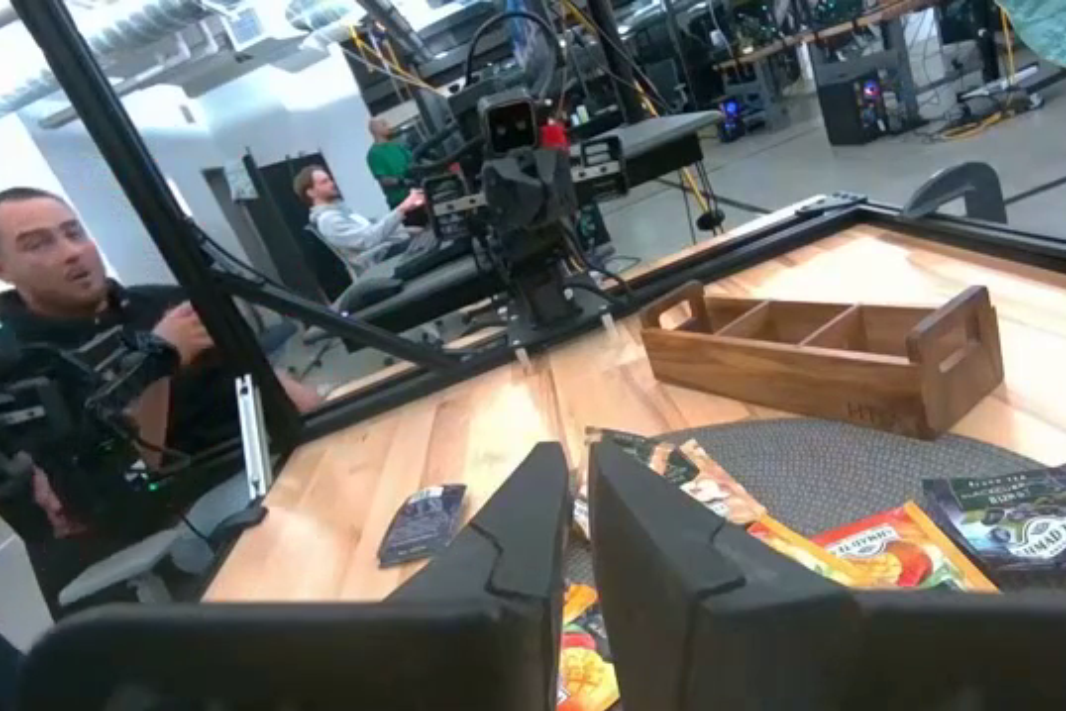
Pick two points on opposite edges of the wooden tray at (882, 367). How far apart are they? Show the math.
True span ≈ 24.8 cm
Opposite edges: (648, 358), (1000, 363)
Apparent span = √((1000 − 648)² + (363 − 358)²) = 352 px
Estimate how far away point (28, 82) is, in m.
4.427
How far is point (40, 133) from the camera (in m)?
4.815
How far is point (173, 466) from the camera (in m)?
0.856
